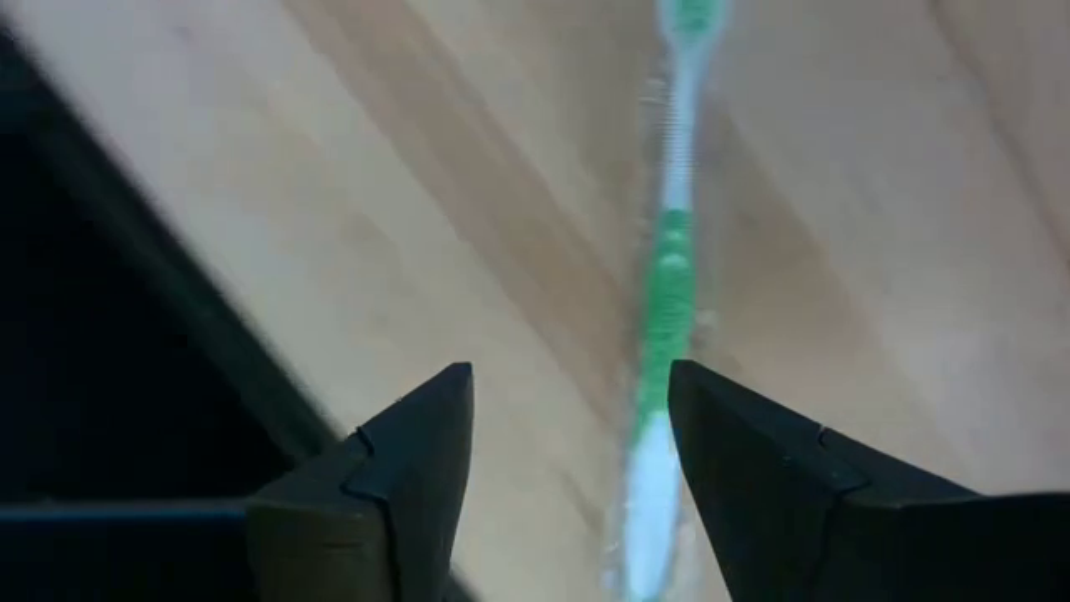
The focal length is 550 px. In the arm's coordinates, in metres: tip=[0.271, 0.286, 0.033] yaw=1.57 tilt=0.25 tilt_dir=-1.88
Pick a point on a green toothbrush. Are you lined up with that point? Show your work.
Green toothbrush: at (666, 318)
Going straight down, the gripper lands at: (606, 329)
Error right in the image ≈ 0.015 m
Error up in the image ≈ 0.005 m
Image right, in the arm's axes = (cos(yaw), sin(yaw)) = (cos(1.57), sin(1.57)) = (0.001, 1.000)
Image up, in the arm's axes = (-sin(yaw), cos(yaw)) = (-1.000, 0.001)
Move = error right * image right + error up * image up = 0.015 * (0.001, 1.000) + 0.005 * (-1.000, 0.001) = (-0.005, 0.015) m
Target = tip + move = (0.271, 0.286) + (-0.005, 0.015) = (0.266, 0.301) m
Length of the move = sqrt((-0.005)^2 + 0.015^2) = 0.016 m
Lined up (within 0.02 m)? 0.016 < 0.02, so yes
